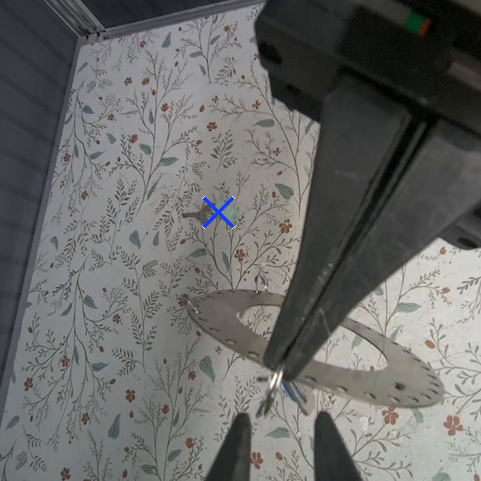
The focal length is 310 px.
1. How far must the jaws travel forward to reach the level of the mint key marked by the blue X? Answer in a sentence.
The forward offset of the mint key marked by the blue X from the gripper's fingertips along the tool axis is 15 inches.
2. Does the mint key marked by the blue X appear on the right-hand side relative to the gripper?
no
